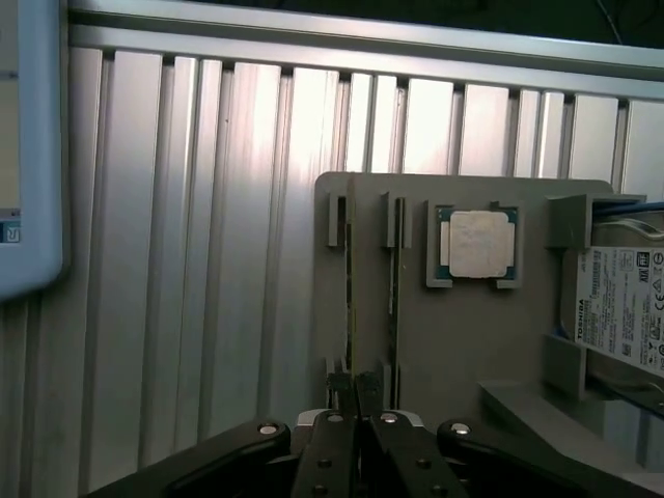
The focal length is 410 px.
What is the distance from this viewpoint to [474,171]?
0.284 meters

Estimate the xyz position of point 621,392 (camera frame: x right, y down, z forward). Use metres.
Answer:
(0.160, 0.076, 0.222)

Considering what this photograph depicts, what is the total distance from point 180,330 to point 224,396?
2.17 inches

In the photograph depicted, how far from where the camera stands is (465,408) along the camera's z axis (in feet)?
0.916

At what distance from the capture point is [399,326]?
0.902 feet

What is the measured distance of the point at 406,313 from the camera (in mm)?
276

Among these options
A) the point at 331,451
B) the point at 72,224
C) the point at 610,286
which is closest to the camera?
the point at 331,451

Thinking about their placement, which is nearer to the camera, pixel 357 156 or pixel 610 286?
pixel 610 286

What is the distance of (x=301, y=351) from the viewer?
11.01 inches

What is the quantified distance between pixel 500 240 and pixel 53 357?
309mm

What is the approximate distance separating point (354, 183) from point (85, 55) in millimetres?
199

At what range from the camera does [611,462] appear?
0.175 m

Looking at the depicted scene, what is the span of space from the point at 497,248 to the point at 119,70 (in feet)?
0.910

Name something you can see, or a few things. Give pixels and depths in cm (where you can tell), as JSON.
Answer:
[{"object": "grey holder", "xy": [458, 352], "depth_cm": 27.8}, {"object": "ram", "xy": [350, 296]}, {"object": "square processor chip", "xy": [474, 245], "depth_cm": 26.4}, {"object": "hard drive", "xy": [624, 311], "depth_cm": 21.8}]

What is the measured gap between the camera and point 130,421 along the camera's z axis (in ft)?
0.912

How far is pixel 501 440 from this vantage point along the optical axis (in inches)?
3.67

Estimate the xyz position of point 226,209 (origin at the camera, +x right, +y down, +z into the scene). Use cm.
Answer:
(-7.1, -3.1, 27.8)

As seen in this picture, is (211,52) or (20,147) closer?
(20,147)
